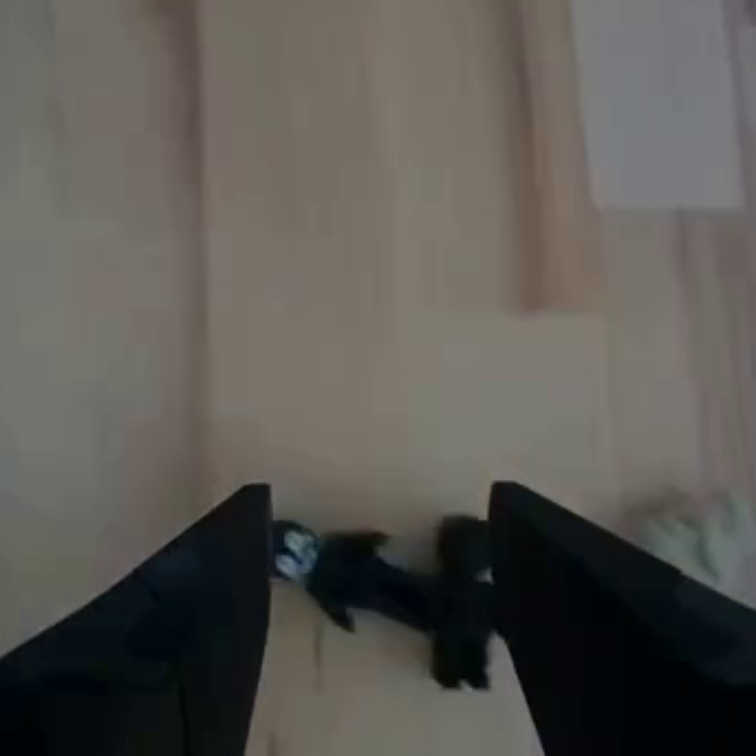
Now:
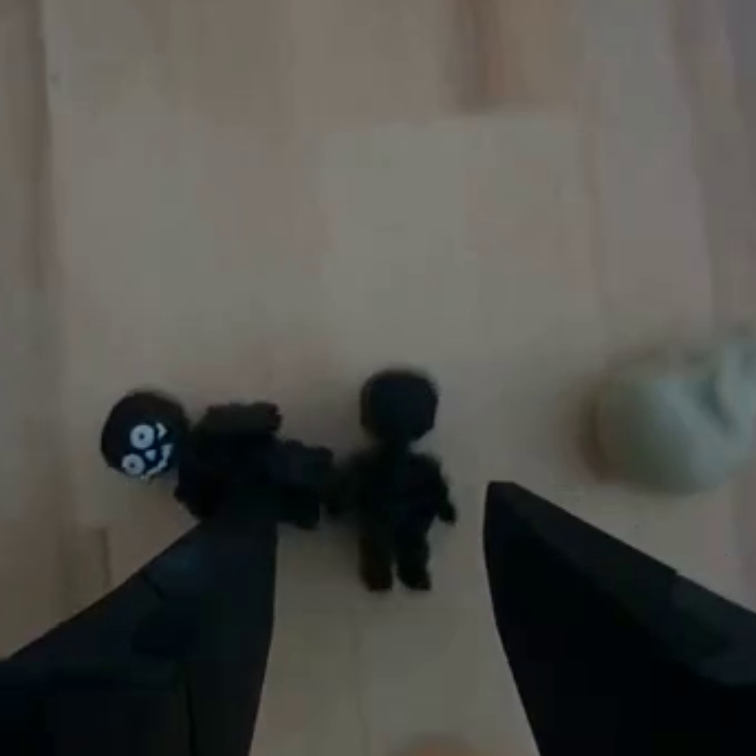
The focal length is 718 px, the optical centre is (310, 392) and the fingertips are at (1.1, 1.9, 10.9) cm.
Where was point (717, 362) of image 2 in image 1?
[706, 526]
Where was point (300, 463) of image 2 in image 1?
[397, 584]
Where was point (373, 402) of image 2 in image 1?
[451, 538]
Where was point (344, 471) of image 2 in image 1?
[424, 590]
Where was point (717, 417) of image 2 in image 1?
[706, 568]
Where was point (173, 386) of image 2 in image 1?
[299, 516]
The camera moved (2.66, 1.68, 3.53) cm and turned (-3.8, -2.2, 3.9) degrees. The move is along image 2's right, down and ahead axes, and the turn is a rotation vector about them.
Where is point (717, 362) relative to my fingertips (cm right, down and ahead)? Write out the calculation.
Match in image 1: (706, 526)
Lens distortion: small
With the camera's turn undone = (706, 526) rotated by (3.8, 2.2, -3.9) degrees = (746, 451)
Disparity in y = 451 − 362 = 89 px
Pixels from centre = 451 − 392 = 59 px
Depth = (focal length × move down − pixels from centre × move ahead) ÷ disparity = (718 × 1.68 − 59 × 3.53) ÷ 89 = (1206.24 − 208.27) ÷ 89 = 997.97 ÷ 89 = 11.2 cm
Right of the camera = (x − centre x) × depth ÷ focal length = (717 − 310) × 11.2 ÷ 718 = 6.3 cm
Down from the camera = (y − centre y) × depth ÷ focal length = (362 − 392) × 11.2 ÷ 718 = -0.5 cm
Offset = (right, down, depth) − fingertips = (6.3, -0.5, 11.2) − (1.1, 1.9, 10.9) = (5.2, -2.4, 0.3) cm
Is that point where the fingertips would close? no
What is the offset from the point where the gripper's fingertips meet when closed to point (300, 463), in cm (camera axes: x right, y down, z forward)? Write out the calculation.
Match in image 1: (397, 584)
Lens distortion: small
With the camera's turn undone = (397, 584) rotated by (3.8, 2.2, -3.9) degrees = (435, 528)
Disparity in x = 435 − 300 = 135 px
Pixels from centre = 435 − 310 = 125 px
Depth = (focal length × move right − pixels from centre × move ahead) ÷ disparity = (718 × 2.66 − 125 × 3.53) ÷ 135 = (1909.88 − 441.25) ÷ 135 = 1468.63 ÷ 135 = 10.9 cm
Right of the camera = (x − centre x) × depth ÷ focal length = (300 − 310) × 10.9 ÷ 718 = -0.2 cm
Down from the camera = (y − centre y) × depth ÷ focal length = (463 − 392) × 10.9 ÷ 718 = 1.1 cm
Offset = (right, down, depth) − fingertips = (-0.2, 1.1, 10.9) − (1.1, 1.9, 10.9) = (-1.3, -0.8, 0.0) cm
Is that point where the fingertips would close? yes
